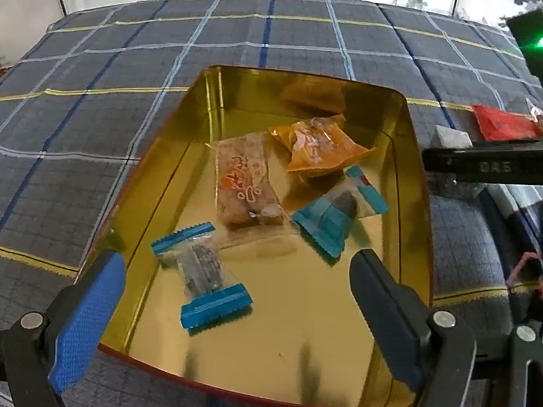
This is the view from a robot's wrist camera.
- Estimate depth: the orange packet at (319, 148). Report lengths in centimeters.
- It's 23.6 centimeters away.
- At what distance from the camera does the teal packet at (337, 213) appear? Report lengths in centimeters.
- Roughly 20.5 centimeters from the viewpoint.
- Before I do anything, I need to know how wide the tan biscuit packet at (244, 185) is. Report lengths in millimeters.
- Looks like 37 millimeters.
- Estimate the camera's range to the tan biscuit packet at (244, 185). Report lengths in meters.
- I'd say 0.219 meters.
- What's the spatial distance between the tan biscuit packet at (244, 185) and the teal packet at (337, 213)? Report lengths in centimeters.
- Close to 6.5 centimeters.
